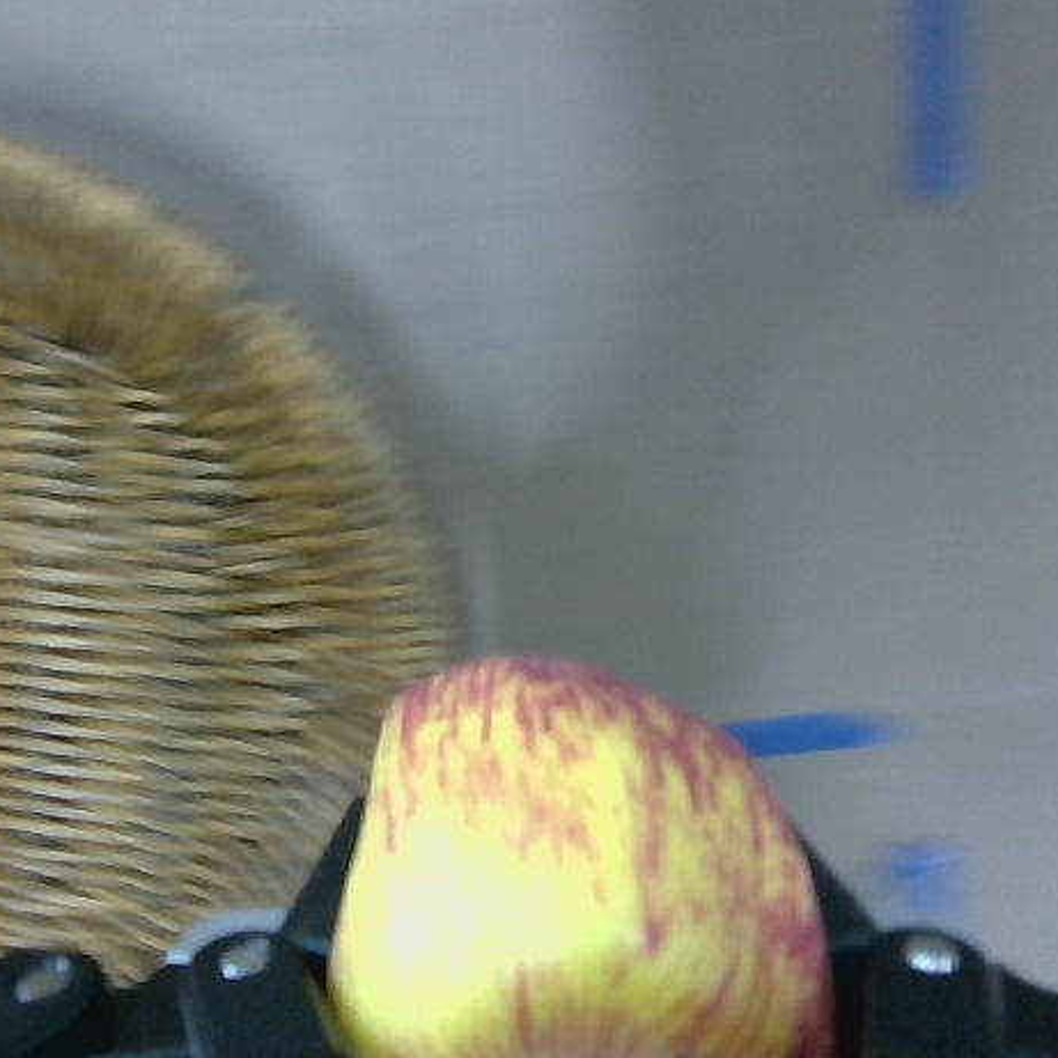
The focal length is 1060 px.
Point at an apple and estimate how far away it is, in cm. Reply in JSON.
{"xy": [579, 884], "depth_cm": 11.0}
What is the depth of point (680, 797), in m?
0.121
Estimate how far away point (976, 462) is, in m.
0.250
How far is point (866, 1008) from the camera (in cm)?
10.3
